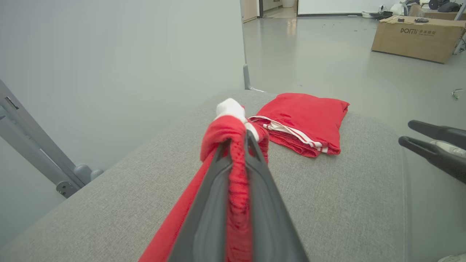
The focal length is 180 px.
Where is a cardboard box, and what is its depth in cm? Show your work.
Location: (415, 36)
Edge pixels: (417, 58), (420, 17)
Size in pixels = √((420 − 417)² + (58 − 17)²) = 41 px
Physical size ≈ 32.5 cm
Depth = focal length × physical size / size in pixels = 180 × 32.5 / 41 = 142.7 cm
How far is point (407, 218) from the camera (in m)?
0.238
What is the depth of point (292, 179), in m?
0.280
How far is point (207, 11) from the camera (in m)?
0.796
